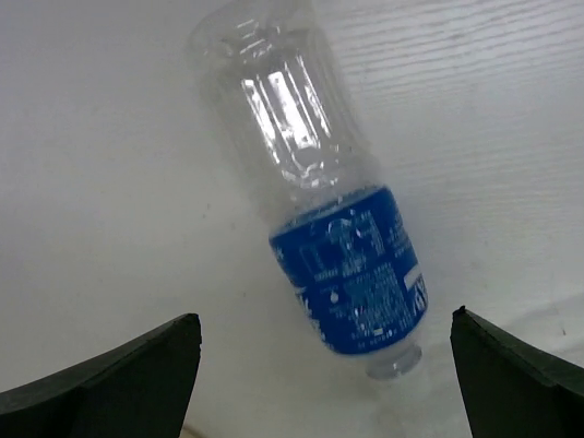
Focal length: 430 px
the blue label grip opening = 5.9 cm
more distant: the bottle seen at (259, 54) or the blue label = The bottle
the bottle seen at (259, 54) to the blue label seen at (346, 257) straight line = 12.5 cm
